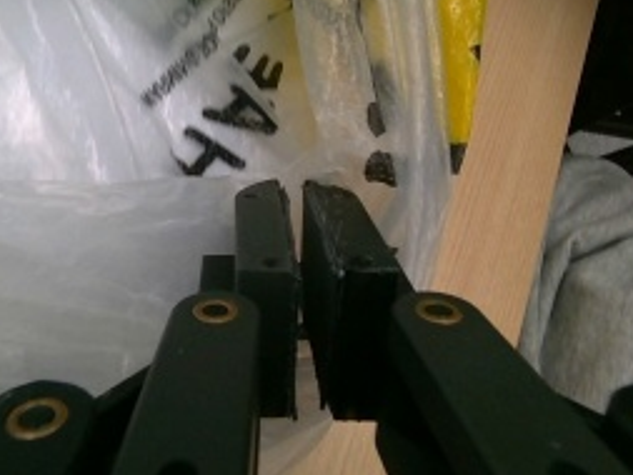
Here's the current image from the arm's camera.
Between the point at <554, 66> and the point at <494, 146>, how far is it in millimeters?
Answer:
60mm
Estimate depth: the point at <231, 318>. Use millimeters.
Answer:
70mm
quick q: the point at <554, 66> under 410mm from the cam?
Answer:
yes
